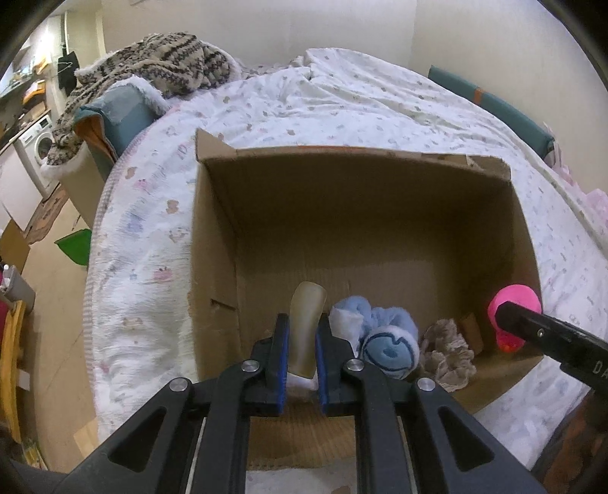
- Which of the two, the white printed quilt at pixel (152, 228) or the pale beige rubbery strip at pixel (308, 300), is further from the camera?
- the white printed quilt
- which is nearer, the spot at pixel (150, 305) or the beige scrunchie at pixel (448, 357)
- the beige scrunchie at pixel (448, 357)
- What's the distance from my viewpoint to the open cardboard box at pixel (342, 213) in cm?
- ~21.8 centimeters
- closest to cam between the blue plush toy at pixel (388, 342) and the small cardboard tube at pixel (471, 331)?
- the blue plush toy
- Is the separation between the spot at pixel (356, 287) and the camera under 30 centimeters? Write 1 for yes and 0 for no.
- 1
